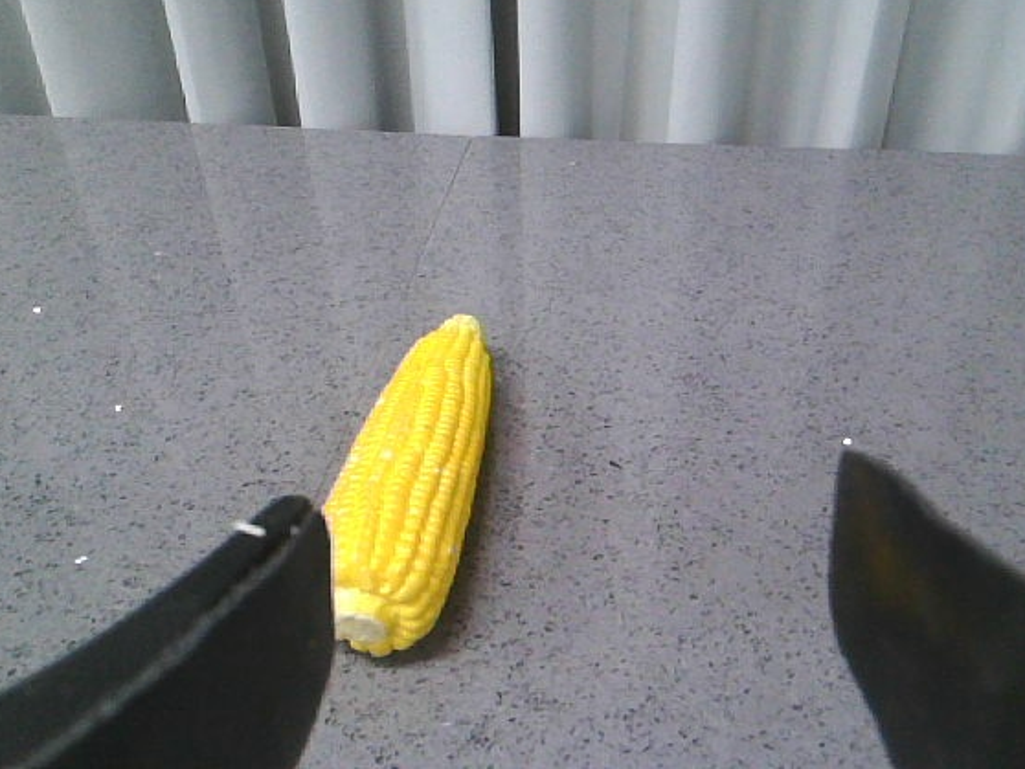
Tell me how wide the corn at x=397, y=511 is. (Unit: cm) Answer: 4.8 cm.
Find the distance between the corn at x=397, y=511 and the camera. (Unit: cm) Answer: 30.8 cm.
